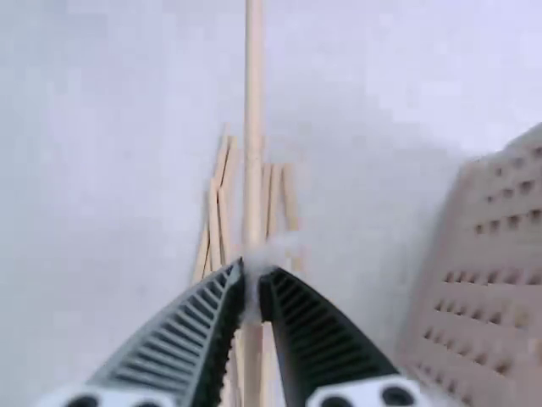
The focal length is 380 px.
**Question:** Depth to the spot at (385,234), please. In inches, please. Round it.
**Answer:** It's 10 inches away.

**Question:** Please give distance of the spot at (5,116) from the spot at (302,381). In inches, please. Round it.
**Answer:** Looks like 11 inches.

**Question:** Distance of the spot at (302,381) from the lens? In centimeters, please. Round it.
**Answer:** Maybe 8 centimeters.

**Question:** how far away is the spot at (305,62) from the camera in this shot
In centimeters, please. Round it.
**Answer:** Approximately 26 centimeters.

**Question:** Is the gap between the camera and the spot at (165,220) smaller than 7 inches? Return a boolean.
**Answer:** False

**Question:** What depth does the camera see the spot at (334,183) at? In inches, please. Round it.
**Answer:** About 10 inches from the camera.

